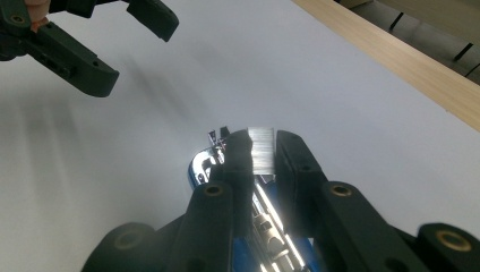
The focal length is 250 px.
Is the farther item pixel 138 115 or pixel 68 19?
pixel 68 19

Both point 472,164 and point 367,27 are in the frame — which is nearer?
point 472,164

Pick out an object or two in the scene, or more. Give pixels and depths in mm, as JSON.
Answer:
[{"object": "staple strip", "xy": [260, 149], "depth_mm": 96}]

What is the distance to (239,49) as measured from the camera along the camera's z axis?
30.4cm

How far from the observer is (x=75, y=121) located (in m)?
0.234

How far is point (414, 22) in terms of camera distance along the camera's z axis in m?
1.730

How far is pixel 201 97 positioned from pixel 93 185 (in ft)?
0.411

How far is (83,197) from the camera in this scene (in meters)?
0.186

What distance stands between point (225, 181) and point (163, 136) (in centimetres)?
15.9

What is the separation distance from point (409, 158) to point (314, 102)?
0.095m

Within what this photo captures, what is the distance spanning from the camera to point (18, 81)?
269 mm

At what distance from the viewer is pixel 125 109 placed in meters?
0.243

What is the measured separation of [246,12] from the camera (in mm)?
360

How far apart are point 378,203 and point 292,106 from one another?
11.2cm

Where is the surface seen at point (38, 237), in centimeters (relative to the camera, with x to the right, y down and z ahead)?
(-13.9, 7.0, 16.9)

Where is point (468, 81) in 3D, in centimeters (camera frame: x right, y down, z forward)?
(27.8, -6.6, 29.7)

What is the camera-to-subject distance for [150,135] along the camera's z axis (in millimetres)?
223

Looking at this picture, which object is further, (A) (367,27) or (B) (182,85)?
(A) (367,27)
